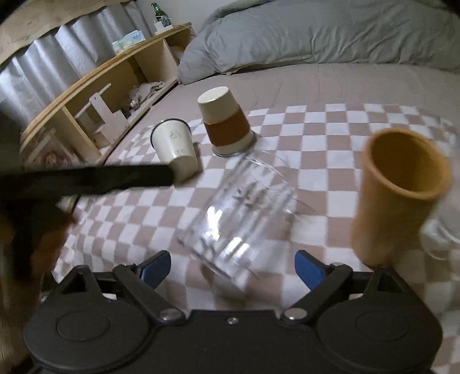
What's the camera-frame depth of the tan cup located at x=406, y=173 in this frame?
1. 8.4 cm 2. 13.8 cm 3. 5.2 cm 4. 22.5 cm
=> 2
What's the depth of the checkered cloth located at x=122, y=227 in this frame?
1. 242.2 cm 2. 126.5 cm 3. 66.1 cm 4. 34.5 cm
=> 4
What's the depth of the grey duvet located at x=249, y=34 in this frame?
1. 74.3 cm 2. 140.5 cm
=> 1
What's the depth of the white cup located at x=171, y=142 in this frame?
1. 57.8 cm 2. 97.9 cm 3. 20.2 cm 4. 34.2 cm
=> 4
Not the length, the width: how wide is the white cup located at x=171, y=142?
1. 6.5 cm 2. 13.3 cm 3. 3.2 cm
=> 1
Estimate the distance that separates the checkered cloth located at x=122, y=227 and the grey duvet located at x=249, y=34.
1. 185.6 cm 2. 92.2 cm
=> 2
